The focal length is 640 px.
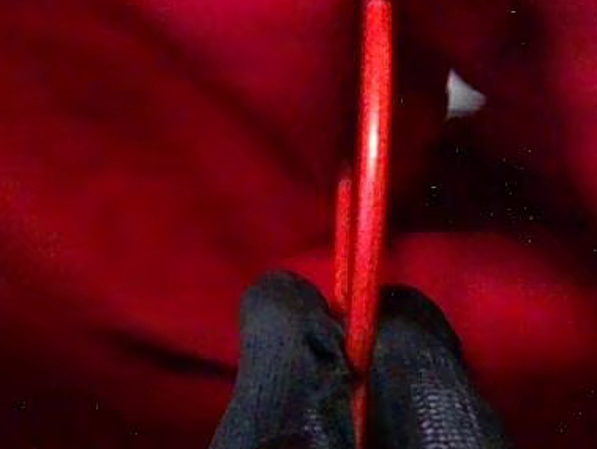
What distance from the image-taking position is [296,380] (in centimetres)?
6.8

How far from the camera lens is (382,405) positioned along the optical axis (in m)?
0.069

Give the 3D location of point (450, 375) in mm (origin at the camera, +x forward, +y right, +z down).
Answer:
(70, 17, 17)

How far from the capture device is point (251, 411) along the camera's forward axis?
66 millimetres

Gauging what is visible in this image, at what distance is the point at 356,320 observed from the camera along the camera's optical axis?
77 mm

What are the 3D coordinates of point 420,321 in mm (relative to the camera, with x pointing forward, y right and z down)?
(79, 15, 12)

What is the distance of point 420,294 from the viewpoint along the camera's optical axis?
3.42 inches

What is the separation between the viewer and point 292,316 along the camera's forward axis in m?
0.078

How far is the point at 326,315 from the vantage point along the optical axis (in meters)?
0.079

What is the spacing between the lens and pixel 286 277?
0.090 meters

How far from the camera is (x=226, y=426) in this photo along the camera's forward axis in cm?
6.7
